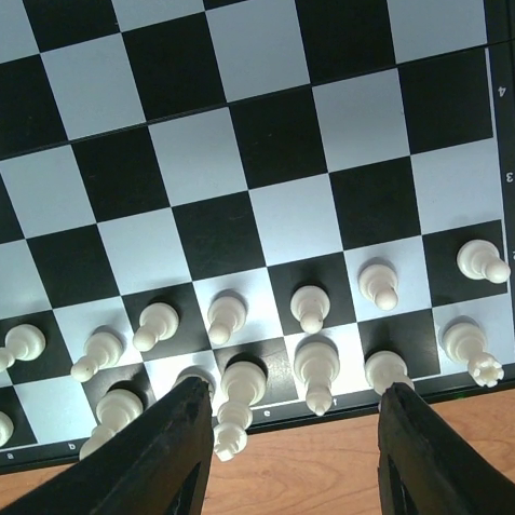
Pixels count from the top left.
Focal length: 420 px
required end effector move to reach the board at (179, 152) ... Left by 5 centimetres, up by 3 centimetres and forward by 9 centimetres.
